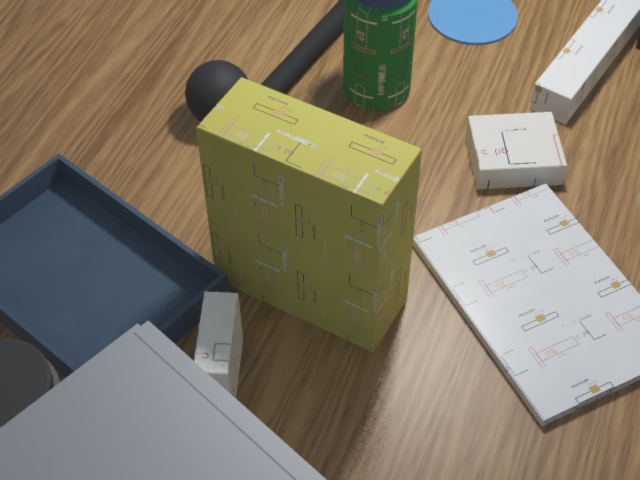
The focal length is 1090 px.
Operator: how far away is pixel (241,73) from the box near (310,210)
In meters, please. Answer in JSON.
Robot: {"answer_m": 0.290}
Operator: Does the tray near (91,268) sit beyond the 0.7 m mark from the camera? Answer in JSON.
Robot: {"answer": true}
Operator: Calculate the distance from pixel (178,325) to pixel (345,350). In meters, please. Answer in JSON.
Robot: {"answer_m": 0.145}
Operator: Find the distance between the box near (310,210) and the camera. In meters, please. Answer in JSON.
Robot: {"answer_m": 0.838}
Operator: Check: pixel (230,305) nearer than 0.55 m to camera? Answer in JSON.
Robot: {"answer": false}
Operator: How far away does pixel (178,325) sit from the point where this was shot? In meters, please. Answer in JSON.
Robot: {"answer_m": 0.933}
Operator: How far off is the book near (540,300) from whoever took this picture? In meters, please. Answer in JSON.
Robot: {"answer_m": 0.961}
